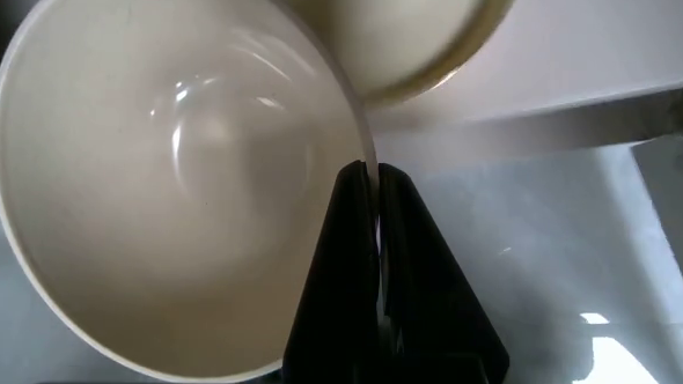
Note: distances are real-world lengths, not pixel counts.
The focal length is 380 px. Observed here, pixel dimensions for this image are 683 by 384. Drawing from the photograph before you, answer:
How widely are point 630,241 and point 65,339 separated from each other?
871 millimetres

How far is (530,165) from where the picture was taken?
569mm

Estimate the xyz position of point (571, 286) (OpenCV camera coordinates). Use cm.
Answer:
(33.2, 13.6, 54.7)

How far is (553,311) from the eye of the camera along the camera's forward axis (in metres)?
0.55

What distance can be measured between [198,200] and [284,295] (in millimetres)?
60

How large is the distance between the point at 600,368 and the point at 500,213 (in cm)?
25.2

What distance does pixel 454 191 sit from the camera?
0.61m

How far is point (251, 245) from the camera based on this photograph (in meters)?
0.17

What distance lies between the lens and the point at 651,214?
51.4 cm

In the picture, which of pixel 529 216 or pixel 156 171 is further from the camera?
pixel 529 216

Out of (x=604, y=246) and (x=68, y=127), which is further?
(x=604, y=246)

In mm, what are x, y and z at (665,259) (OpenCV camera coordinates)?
(436, 91, 508)

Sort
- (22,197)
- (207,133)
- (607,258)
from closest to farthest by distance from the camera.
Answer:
(22,197), (207,133), (607,258)

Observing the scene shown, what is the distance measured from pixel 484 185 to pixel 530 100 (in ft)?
1.38

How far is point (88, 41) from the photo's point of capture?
0.14 meters

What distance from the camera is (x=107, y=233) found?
0.504ft

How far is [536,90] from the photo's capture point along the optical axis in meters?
0.19

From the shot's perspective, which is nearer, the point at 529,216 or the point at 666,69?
the point at 666,69

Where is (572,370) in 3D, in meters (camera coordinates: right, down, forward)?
(0.329, 0.256, 0.542)

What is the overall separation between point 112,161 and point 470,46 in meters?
0.17

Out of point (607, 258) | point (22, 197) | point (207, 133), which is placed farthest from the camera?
point (607, 258)

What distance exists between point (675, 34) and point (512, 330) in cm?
50.2

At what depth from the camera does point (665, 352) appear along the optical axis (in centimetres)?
50.4
